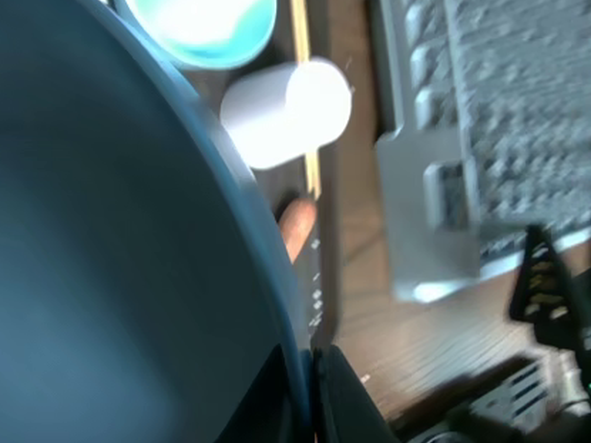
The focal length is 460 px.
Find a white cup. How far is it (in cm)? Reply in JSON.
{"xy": [286, 104], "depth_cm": 31.4}
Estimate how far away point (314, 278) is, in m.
0.418
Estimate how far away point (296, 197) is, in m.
0.412
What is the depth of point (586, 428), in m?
0.373
